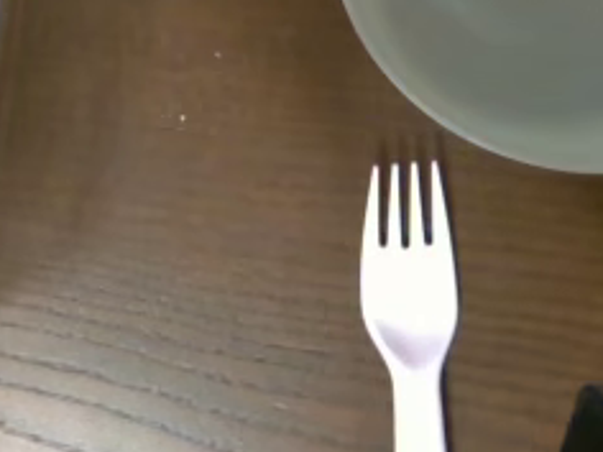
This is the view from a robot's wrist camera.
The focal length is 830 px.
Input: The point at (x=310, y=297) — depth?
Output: It's 24.4 centimetres away.
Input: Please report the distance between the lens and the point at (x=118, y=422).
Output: Roughly 24.5 centimetres.
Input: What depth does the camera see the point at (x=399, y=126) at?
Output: About 24.3 centimetres from the camera.
